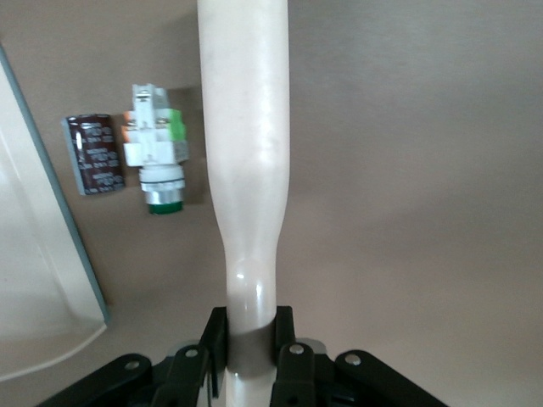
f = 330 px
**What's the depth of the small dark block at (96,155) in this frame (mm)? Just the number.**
217

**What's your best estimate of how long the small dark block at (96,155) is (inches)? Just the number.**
2.0

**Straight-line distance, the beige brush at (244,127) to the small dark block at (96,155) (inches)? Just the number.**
5.4

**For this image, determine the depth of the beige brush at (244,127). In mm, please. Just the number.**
132

